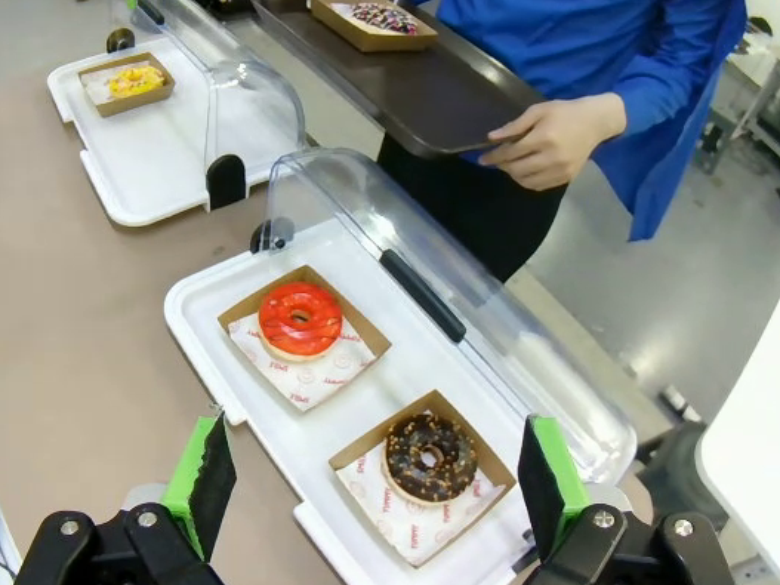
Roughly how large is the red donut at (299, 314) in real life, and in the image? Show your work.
Actual size ≈ 8.7 cm
Opposite edges: (259, 321), (341, 321)
Size in the image = 341 − 259 = 82 px
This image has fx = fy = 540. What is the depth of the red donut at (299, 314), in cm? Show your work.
Distance = focal length × actual size / size in the image = 540 × 8.7 / 82 = 57.3 cm
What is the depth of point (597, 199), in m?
2.480
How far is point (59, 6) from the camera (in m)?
2.671
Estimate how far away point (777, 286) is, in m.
2.414
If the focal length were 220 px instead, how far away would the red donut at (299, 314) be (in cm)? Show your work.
Distance = focal length × actual size / size in the image = 220 × 8.7 / 82 = 23.3 cm
